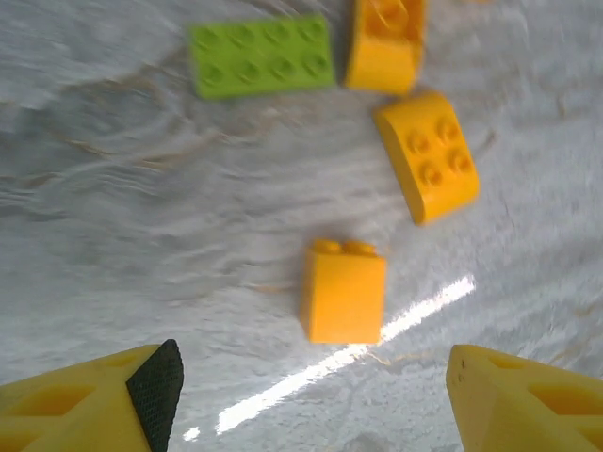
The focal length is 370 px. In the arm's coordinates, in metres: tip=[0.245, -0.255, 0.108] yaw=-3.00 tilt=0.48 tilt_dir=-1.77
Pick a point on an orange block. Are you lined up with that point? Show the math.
Orange block: at (344, 292)
Going straight down, the gripper lands at: (279, 297)
Gap right in the image ≈ 0.025 m
Gap up in the image ≈ 0.008 m
Image right, in the arm's axes = (cos(yaw), sin(yaw)) = (cos(-3.00), sin(-3.00)) = (-0.990, -0.141)
Image up, in the arm's axes = (-sin(yaw), cos(yaw)) = (0.141, -0.990)
Move = gap right × image right + gap up × image up = 0.025 × (-0.990, -0.141) + 0.008 × (0.141, -0.990) = (-0.024, -0.011) m
Target = tip + move = (0.245, -0.255) + (-0.024, -0.011) = (0.221, -0.266) m
Length of the move = √((-0.024)² + (-0.011)²) = 0.026 m
Lined up (within 0.02 m)? 0.026 ≥ 0.02, so no
